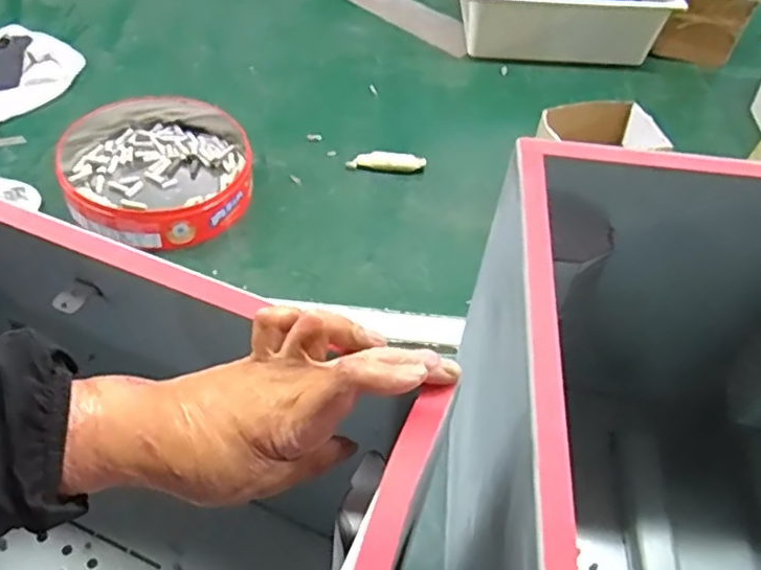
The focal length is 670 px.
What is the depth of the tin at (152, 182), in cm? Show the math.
Edge pixels: (54, 173), (252, 173)
Real size ≈ 26.9 cm
Apparent size = 252 - 54 = 198 px
Depth = focal length × real size / apparent size = 670 × 26.9 / 198 = 91.0 cm
